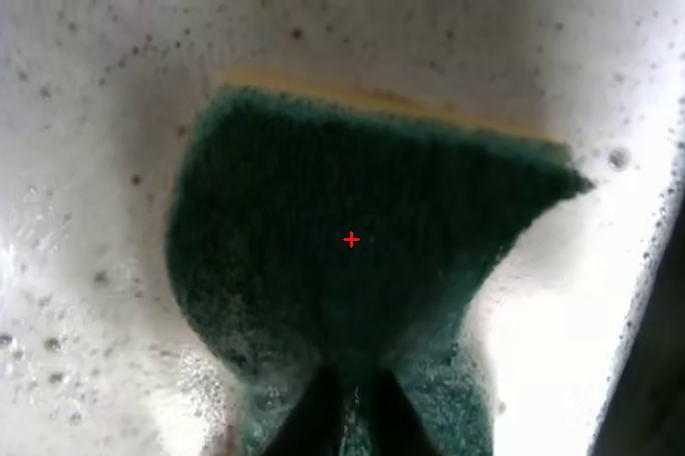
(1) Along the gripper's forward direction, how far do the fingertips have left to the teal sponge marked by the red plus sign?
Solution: 9mm.
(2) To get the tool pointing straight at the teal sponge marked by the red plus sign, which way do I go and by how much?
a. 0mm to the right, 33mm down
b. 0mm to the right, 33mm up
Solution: b
